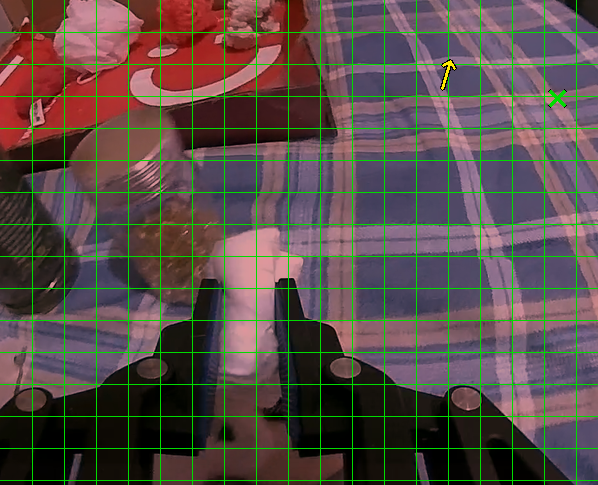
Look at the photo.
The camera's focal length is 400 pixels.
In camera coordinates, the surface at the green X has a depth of 212 mm.
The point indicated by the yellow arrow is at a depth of 255 mm.
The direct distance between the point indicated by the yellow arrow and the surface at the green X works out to 85 mm.
